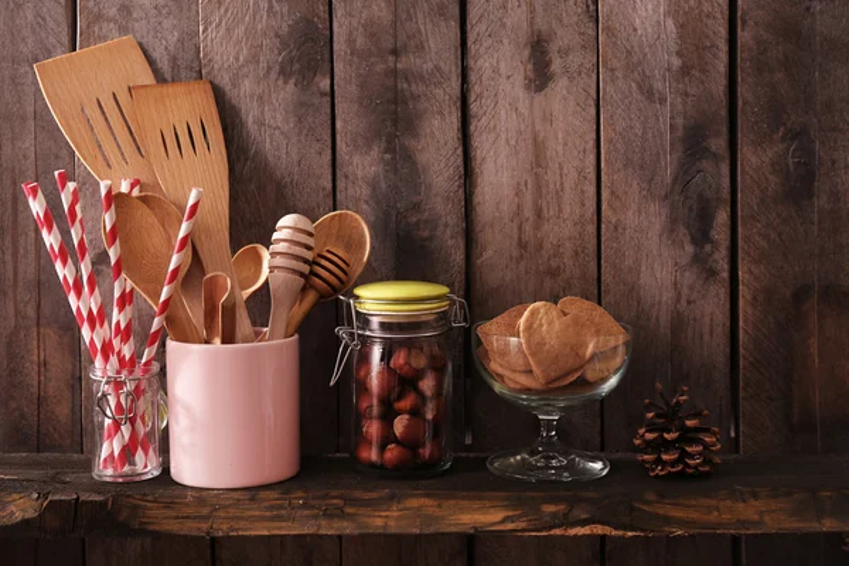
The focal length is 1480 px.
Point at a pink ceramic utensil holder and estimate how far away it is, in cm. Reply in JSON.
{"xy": [234, 412], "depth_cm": 99.8}
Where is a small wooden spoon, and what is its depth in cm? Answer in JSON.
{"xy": [152, 263], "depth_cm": 103.1}
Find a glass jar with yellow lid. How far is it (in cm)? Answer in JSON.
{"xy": [402, 374], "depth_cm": 101.6}
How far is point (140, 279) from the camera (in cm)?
102.8
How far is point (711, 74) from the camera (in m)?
1.089
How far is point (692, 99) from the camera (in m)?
1.090
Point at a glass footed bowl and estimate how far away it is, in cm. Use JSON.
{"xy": [552, 406], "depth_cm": 102.4}
